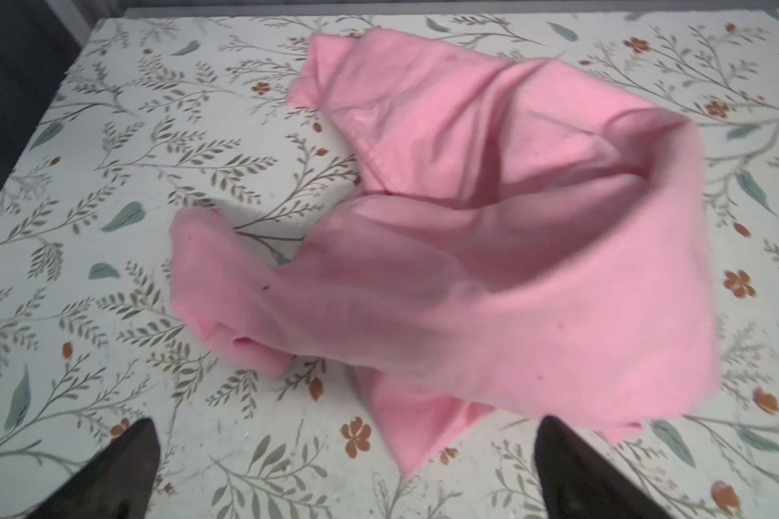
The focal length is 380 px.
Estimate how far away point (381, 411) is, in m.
0.191
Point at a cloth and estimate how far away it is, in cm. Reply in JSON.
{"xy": [432, 308], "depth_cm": 13.3}
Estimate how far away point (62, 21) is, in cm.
39.2
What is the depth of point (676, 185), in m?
0.148
